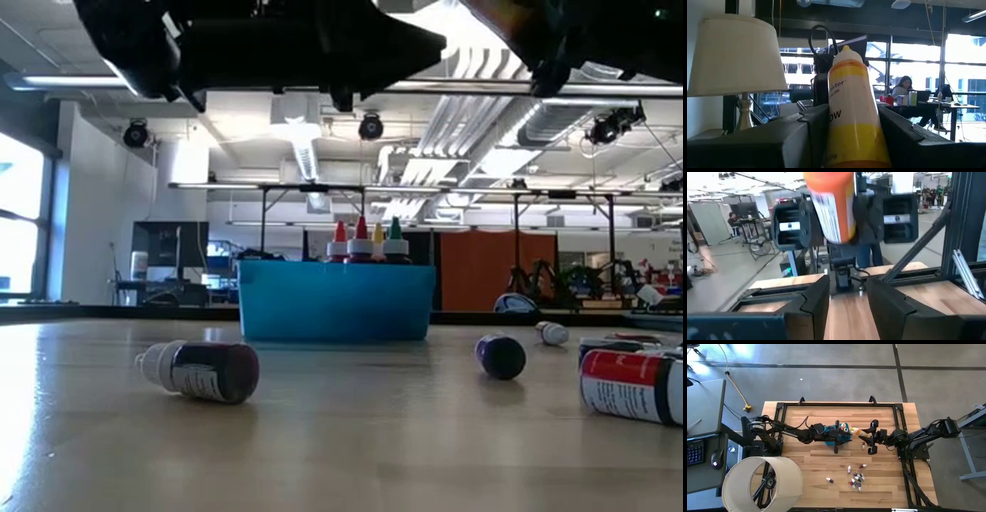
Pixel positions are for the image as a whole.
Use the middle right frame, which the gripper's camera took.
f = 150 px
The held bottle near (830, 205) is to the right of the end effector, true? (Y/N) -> N
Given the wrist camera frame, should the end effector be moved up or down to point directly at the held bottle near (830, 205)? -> Up
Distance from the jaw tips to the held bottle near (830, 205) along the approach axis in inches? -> 1.5 in
